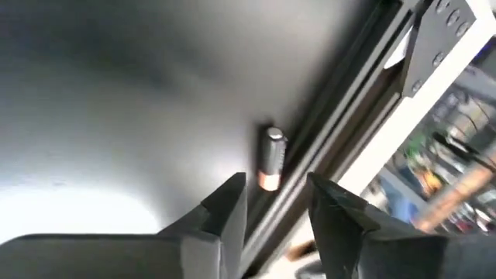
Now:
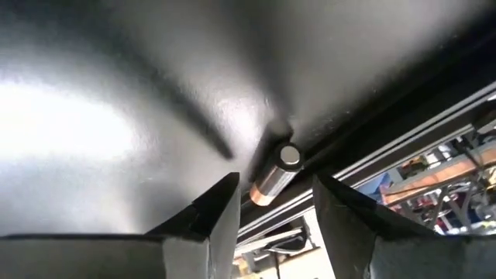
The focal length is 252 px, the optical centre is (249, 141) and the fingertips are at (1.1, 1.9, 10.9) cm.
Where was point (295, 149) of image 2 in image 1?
[277, 129]
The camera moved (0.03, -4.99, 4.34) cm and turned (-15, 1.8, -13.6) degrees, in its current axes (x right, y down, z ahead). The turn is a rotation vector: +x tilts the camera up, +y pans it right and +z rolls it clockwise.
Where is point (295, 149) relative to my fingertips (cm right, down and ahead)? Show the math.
Match in image 1: (277, 129)
Lens distortion: small
With the camera's turn undone = (277, 129) rotated by (15, -1.8, 13.6) degrees = (280, 68)
Disparity in y = 68 - 149 = -81 px
Pixels from centre = 68 - 141 = -73 px
Depth = (focal length * move down - pixels from centre * move ahead) / disparity = (252 * (-4.99) - (-73) * 4.34) / (-81) = (-1257.48 - (-316.82)) / (-81) = -940.66 / (-81) = 11.6 cm
Right of the camera = (x - centre x) * depth / focal length = (295 - 249) * 11.6 / 252 = 2.1 cm
Down from the camera = (y - centre y) * depth / focal length = (149 - 141) * 11.6 / 252 = 0.4 cm
Offset = (right, down, depth) - fingertips = (2.1, 0.4, 11.6) - (1.1, 1.9, 10.9) = (1.0, -1.5, 0.7) cm
Is that point where the fingertips would close? maybe
